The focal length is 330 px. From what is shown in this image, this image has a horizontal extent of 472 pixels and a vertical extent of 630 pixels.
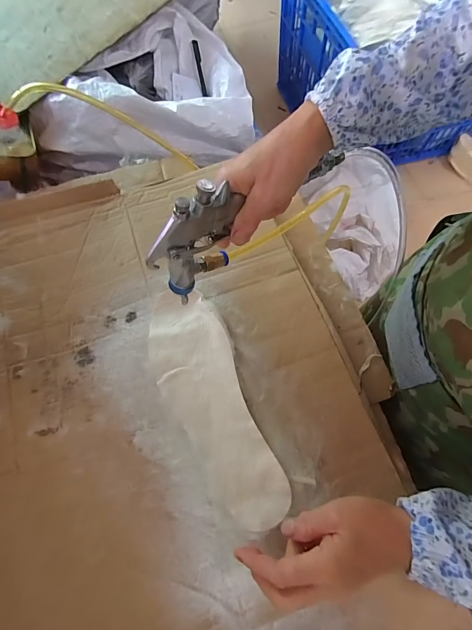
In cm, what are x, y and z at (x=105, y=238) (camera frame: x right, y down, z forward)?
(-18.6, -10.9, 47.7)

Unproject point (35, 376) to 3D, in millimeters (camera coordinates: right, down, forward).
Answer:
(-242, 74, 403)

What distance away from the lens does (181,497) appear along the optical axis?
1.151 ft

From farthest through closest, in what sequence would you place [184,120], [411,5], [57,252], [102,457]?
[411,5], [184,120], [57,252], [102,457]

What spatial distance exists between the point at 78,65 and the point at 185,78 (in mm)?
209

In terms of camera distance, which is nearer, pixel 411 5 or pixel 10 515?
pixel 10 515

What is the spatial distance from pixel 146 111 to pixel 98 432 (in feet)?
1.73

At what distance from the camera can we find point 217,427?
1.159 ft

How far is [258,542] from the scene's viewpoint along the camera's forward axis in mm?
314

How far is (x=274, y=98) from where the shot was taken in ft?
5.23

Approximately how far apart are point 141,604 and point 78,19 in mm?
892

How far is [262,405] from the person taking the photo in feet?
1.24

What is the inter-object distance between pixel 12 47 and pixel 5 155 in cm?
23.0

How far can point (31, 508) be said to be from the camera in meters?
0.35

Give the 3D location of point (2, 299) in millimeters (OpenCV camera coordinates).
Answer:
(-305, -21, 437)

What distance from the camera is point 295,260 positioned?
1.476ft

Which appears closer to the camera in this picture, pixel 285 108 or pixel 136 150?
pixel 136 150

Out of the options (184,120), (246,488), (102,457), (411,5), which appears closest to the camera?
(246,488)

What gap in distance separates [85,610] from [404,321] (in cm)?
42.7

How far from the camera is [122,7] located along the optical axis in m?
0.62

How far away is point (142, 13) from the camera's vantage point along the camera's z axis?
618 mm

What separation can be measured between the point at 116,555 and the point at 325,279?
404 mm
